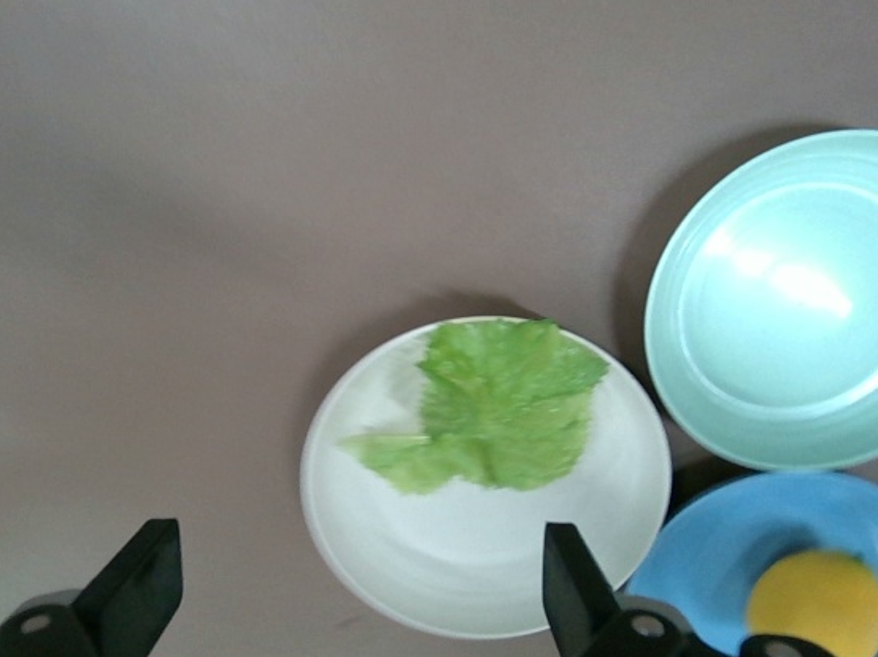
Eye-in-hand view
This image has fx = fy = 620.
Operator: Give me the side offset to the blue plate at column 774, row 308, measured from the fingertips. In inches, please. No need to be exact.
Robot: Right 9 inches
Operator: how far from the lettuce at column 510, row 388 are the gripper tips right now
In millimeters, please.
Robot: 208 millimeters
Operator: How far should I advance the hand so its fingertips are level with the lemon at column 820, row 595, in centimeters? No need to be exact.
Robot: 19 centimeters
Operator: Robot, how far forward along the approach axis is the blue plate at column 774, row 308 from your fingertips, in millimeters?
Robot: 202 millimeters
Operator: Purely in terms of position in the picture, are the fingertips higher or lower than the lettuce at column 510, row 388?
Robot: Lower
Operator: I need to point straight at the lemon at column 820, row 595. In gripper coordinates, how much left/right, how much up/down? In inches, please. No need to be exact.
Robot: Right 10 inches; down 5 inches
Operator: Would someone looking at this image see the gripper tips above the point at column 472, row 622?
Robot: Yes
